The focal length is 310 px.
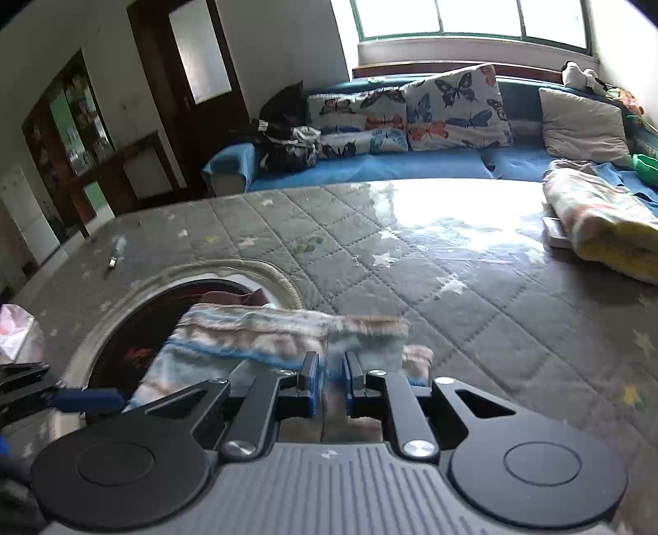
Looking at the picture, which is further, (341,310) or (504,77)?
(504,77)

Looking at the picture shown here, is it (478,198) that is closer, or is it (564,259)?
(564,259)

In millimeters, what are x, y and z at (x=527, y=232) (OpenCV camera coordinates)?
(215, -57, 276)

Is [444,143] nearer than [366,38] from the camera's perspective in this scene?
Yes

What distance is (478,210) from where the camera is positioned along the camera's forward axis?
32.4 cm

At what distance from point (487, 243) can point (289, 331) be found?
0.219m

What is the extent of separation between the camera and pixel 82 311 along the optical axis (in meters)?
0.347

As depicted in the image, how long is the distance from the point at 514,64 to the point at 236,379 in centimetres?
261.5

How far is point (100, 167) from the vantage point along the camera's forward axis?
1.795 m

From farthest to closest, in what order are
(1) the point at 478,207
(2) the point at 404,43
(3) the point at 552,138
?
1. (2) the point at 404,43
2. (3) the point at 552,138
3. (1) the point at 478,207

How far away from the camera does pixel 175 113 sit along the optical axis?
212.6 cm

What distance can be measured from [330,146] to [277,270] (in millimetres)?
1365

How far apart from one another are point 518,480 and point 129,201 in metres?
3.548

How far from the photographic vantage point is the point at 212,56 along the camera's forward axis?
185.9 cm

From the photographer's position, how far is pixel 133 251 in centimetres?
45.0

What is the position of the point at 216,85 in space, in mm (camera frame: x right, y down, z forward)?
(-964, -1694, 2049)

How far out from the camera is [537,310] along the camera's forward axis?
202mm

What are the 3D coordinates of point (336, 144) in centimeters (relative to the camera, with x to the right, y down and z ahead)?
(3.4, -73.2, 147.2)

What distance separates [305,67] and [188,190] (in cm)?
154.8

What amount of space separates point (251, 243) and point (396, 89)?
1.499m

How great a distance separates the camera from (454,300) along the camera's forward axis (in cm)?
23.2

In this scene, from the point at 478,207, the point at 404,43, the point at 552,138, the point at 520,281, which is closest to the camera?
the point at 520,281

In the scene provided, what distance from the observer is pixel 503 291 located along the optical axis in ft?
0.740
